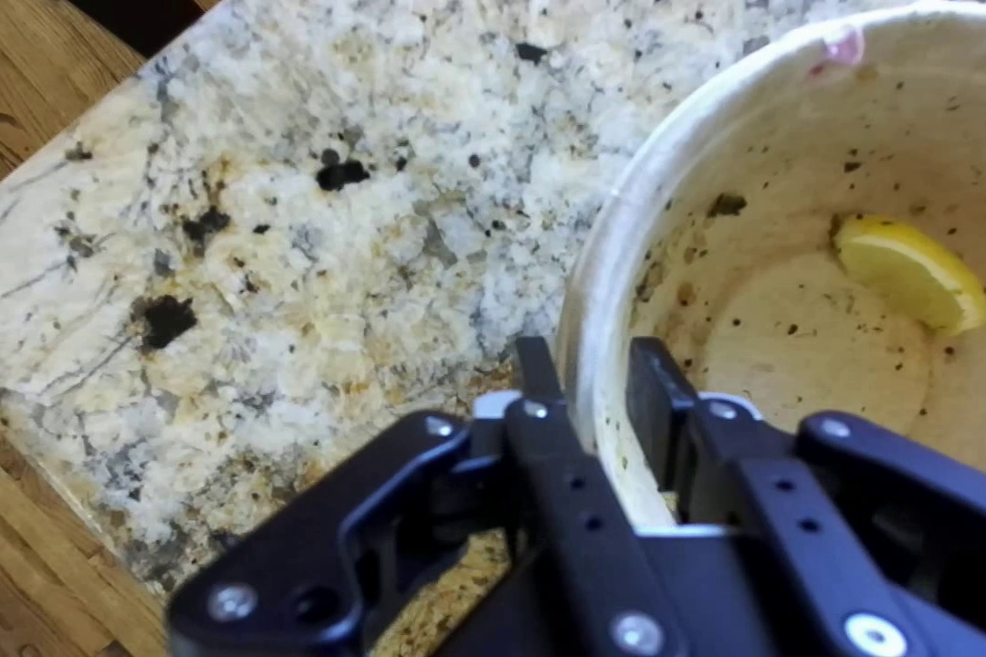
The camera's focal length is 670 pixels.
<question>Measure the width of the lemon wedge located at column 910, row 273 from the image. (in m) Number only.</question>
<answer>0.025</answer>
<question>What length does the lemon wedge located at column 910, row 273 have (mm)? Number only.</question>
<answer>55</answer>
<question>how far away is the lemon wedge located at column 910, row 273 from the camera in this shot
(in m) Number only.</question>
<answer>0.211</answer>
